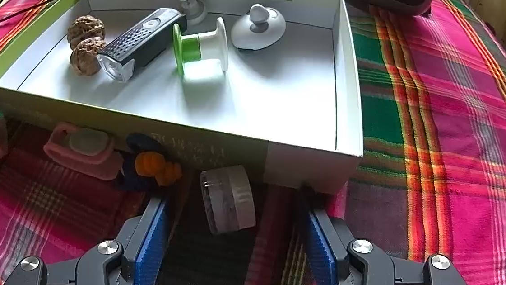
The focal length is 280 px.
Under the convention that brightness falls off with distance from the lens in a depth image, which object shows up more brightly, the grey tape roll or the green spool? the grey tape roll
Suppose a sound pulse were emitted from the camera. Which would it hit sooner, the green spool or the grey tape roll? the grey tape roll
